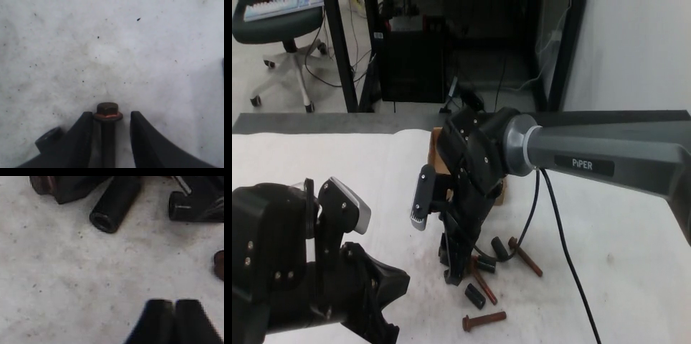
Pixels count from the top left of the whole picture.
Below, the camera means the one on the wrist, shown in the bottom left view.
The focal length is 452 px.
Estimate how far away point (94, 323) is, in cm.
23.2
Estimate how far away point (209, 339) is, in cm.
9.3
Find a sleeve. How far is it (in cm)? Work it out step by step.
Pixel: (114, 202)
Edge pixels: (105, 190), (131, 206)
Apparent size = √((131 − 105)² + (206 − 190)²) = 31 px
Real size ≈ 1.7 cm
Depth = focal length × real size ÷ apparent size = 452 × 1.7 ÷ 31 = 24.8 cm
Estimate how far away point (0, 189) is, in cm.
25.9
